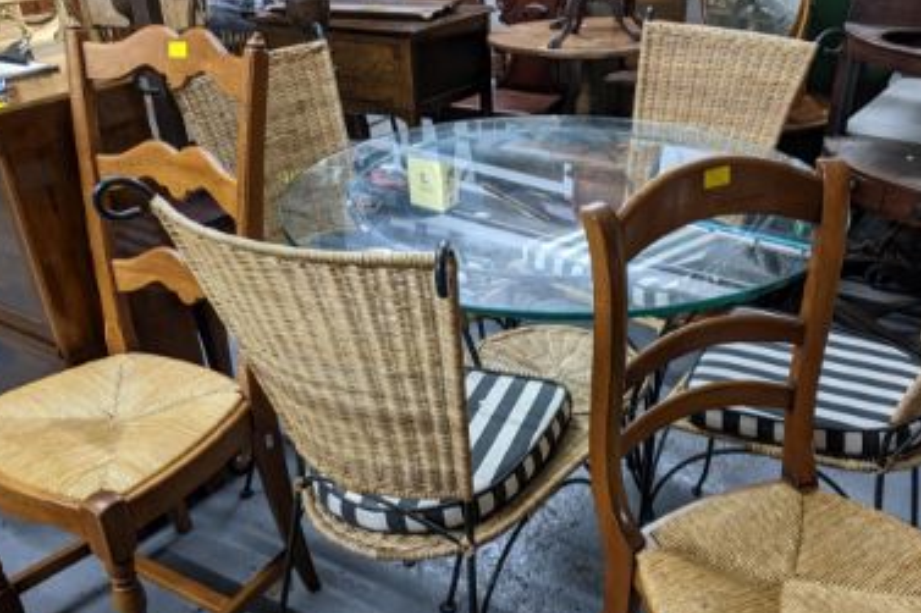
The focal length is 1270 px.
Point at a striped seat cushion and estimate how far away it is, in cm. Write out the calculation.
Location: (494, 455)
Endpoints: (362, 528), (567, 394)
Apparent size = sqrt((567 - 362)^2 + (528 - 394)^2) = 245 px
Physical size ≈ 37.7 cm
Distance from the camera = focal length * physical size / apparent size = 1270 * 37.7 / 245 = 195.4 cm
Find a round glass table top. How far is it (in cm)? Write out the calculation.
Location: (541, 213)
Endpoints: (287, 189), (804, 243)
Apparent size = sqrt((804 - 287)^2 + (243 - 189)^2) = 520 px
Physical size ≈ 95.7 cm
Distance from the camera = focal length * physical size / apparent size = 1270 * 95.7 / 520 = 233.7 cm
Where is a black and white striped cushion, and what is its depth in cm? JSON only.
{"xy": [839, 396], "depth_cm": 212.0}
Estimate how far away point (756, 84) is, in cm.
270.9
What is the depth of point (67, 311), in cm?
231.2
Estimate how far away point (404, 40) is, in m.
3.27
